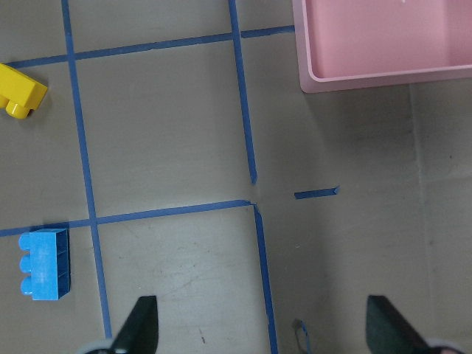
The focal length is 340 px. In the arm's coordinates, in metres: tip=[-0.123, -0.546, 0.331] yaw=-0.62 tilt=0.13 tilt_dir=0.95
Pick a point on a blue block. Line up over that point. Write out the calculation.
Blue block: pixel (45, 262)
Where the gripper would land: (248, 221)
Gap right in the picture ≈ -0.283 m
Gap up in the picture ≈ -0.048 m
Picture right, in the arm's axes = (cos(yaw), sin(yaw)) = (cos(-0.62), sin(-0.62)) = (0.814, -0.581)
Picture up, in the arm's axes = (-sin(yaw), cos(yaw)) = (0.581, 0.814)
Move = gap right × picture right + gap up × picture up = -0.283 × (0.814, -0.581) + (-0.048) × (0.581, 0.814) = (-0.258, 0.125) m
Target = tip + move = (-0.123, -0.546) + (-0.258, 0.125) = (-0.381, -0.421) m
Distance to move = √((-0.258)² + 0.125²) = 0.287 m
Lined up before moving (within 0.02 m)? 0.287 ≥ 0.02, so no
